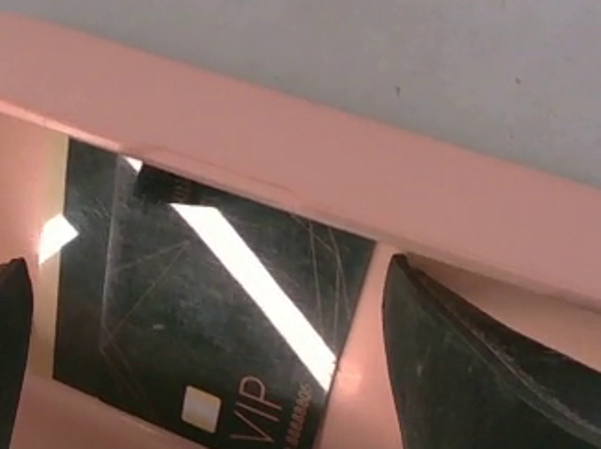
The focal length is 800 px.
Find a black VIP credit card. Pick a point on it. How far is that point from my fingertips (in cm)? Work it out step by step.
Where the fingertips would meet: pixel (205, 279), depth ≈ 14.9 cm
Black VIP credit card: pixel (209, 281), depth ≈ 16.8 cm
Forward = object depth - fingertip depth = 16.8 - 14.9 = 1.9 cm
Right of the fingertips ≈ 0.1 cm
Down from the fingertips ≈ 0.3 cm
Straight-line distance = √(forward² + right² + down²) = √(1.9² + 0.1² + 0.3²) = 1.9 cm
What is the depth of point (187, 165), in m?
0.115
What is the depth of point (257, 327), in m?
0.168
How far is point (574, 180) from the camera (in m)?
0.136
